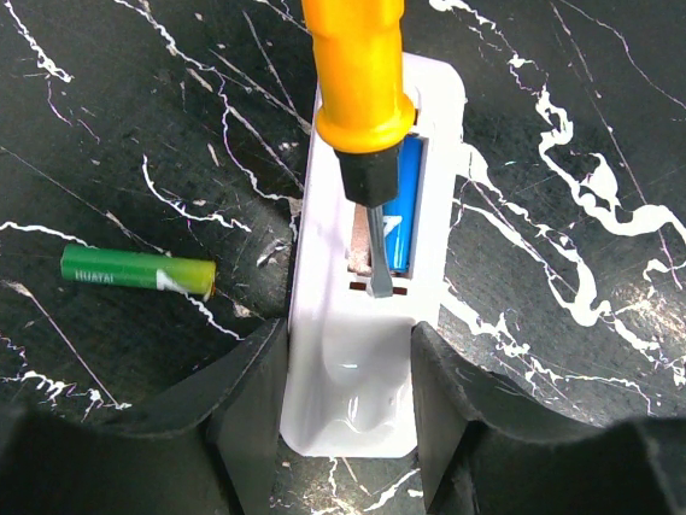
measured depth of the spot at pixel x=122, y=132 - 149 millimetres
camera range to the blue battery located at x=409, y=209 - 151 millimetres
the white remote control located at x=369, y=280 range from camera - 149 millimetres
the green battery located at x=139, y=271 distance from viewpoint - 144 millimetres
